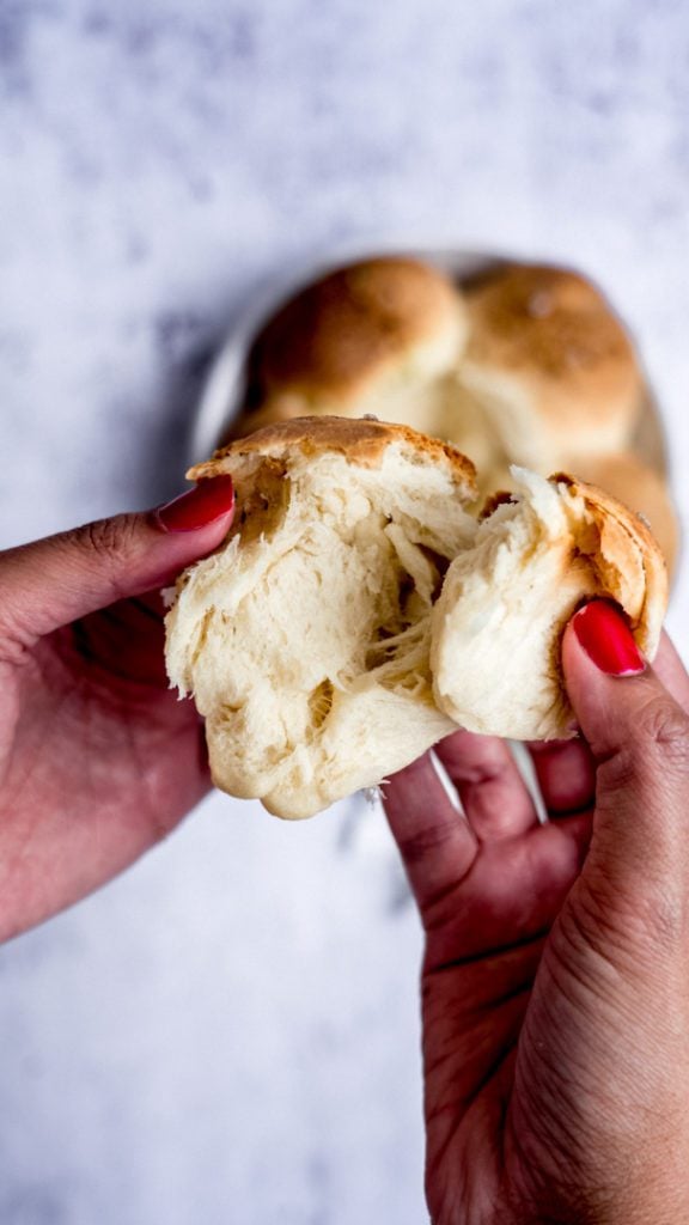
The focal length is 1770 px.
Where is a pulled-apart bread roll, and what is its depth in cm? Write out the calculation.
Pixel: (388, 605)
Opposite edges: (166, 664), (648, 536)
Span in the image = √((648 - 166)² + (664 - 536)²) = 499 px
Actual span ≈ 11.0 cm
Depth = focal length × actual span / span in the image = 1770 × 11.0 / 499 = 39.0 cm
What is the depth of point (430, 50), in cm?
57.9
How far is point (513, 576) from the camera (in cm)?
36.3
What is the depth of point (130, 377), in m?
0.56
